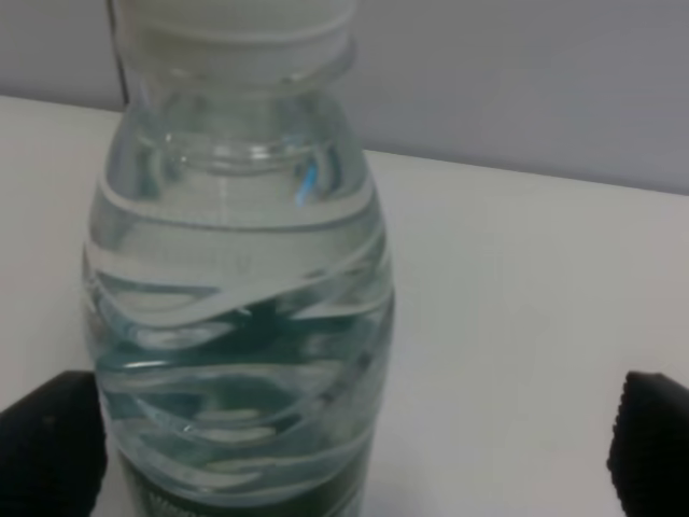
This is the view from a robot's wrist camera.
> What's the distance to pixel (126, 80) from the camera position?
around 38.5 centimeters
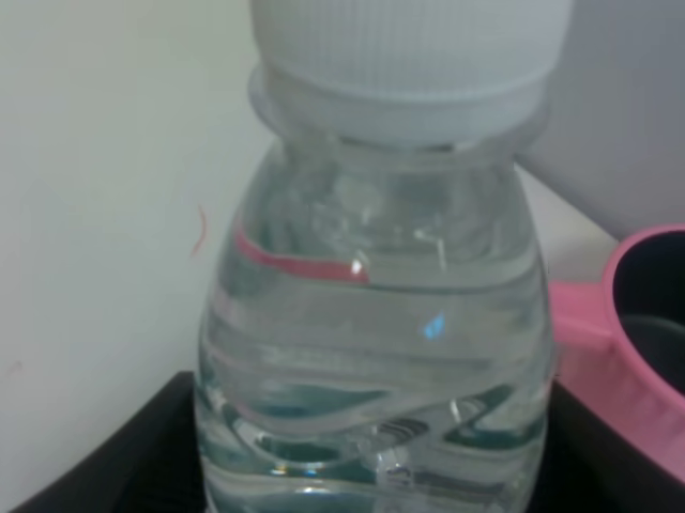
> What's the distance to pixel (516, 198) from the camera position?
around 35.3 centimeters
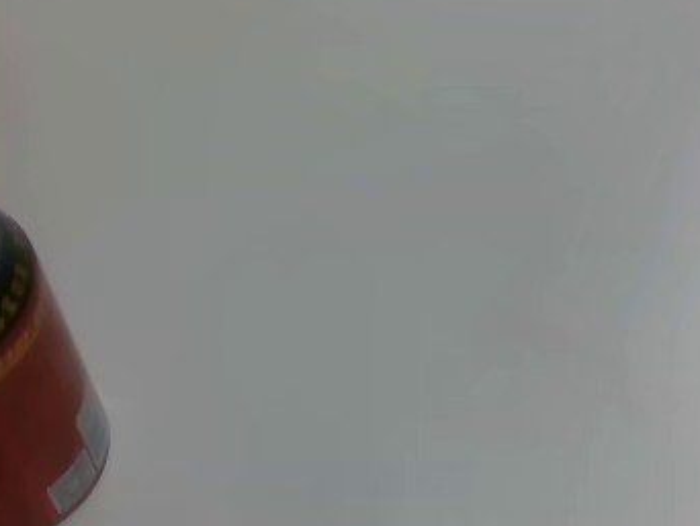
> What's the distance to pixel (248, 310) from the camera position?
around 44.8 centimeters
